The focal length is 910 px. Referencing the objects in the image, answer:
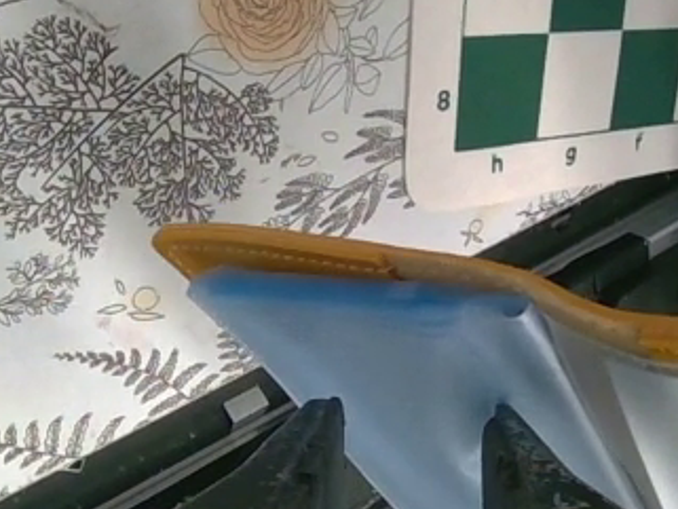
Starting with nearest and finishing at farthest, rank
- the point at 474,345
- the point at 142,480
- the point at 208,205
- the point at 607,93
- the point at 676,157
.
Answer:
the point at 474,345 → the point at 208,205 → the point at 142,480 → the point at 607,93 → the point at 676,157

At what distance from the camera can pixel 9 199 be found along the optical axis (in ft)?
0.76

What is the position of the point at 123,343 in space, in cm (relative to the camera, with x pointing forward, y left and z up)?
(26.1, 6.0, -2.5)

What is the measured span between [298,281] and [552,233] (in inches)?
9.19

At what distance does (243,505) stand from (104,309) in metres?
0.17

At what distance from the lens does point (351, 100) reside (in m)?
0.28

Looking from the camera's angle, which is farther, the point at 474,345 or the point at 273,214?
the point at 273,214

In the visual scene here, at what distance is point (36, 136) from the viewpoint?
23.2cm

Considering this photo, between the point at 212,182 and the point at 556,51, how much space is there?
0.431 feet

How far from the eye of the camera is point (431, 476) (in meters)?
0.15

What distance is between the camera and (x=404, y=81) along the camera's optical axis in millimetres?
284

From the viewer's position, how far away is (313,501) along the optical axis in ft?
0.34

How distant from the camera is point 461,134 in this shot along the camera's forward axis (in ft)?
0.98

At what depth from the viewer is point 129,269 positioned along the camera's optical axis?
0.837ft

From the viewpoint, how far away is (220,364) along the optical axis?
280 millimetres

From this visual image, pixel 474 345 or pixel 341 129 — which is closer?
pixel 474 345

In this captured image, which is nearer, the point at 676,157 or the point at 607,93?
the point at 607,93

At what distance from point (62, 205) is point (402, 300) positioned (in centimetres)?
13.9

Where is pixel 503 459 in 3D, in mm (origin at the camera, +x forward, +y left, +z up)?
(113, -21, -26)

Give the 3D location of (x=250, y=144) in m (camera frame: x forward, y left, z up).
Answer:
(0.263, 0.024, 0.031)

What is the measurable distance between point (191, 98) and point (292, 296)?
12.9cm

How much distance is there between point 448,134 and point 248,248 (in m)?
0.17

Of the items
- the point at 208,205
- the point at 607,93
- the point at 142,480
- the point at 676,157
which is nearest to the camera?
the point at 208,205
